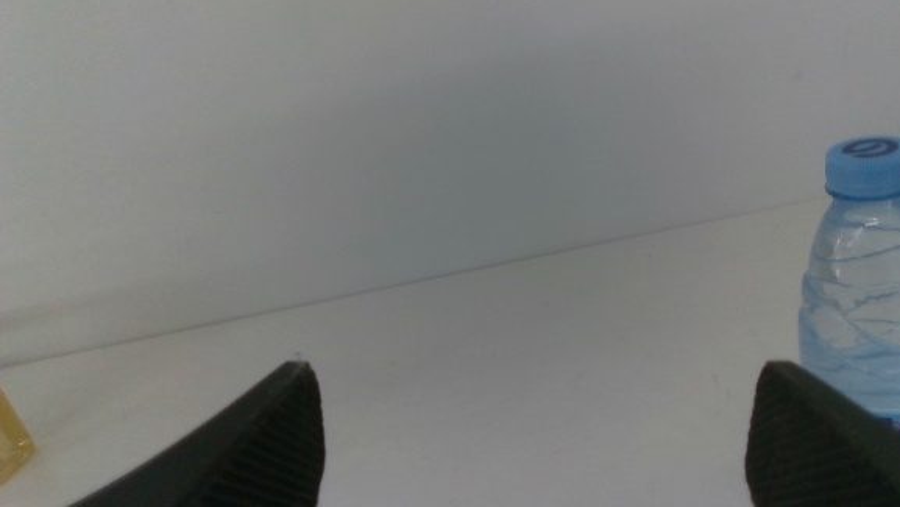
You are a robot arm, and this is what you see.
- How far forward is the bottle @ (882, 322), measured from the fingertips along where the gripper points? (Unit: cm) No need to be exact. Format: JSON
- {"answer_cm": 15}
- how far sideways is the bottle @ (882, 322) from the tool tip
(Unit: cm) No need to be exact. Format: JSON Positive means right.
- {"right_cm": 14}
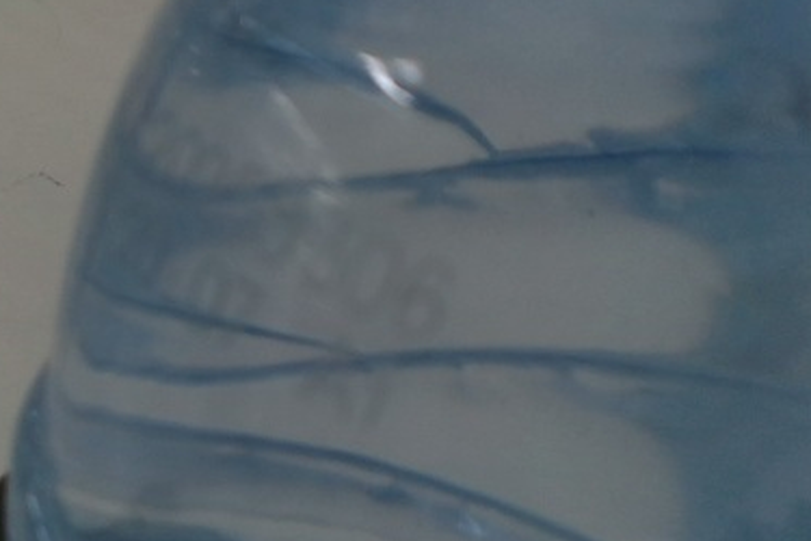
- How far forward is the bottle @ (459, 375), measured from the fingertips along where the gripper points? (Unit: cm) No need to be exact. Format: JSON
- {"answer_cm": 8}
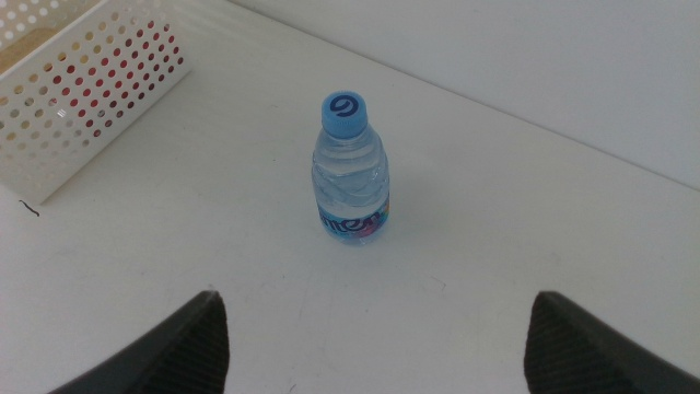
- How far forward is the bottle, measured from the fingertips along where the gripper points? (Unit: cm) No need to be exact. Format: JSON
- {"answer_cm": 24}
